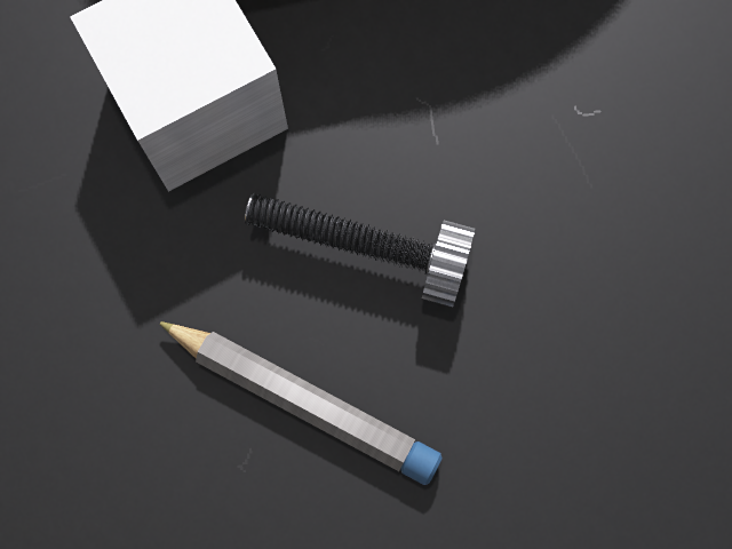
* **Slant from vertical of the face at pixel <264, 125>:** 0 degrees
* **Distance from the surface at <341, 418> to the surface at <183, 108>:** 3.8 in
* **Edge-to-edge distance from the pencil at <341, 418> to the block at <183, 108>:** 1.7 in
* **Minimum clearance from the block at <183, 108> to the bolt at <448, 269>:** 0.7 in
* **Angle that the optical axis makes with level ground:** 76 degrees
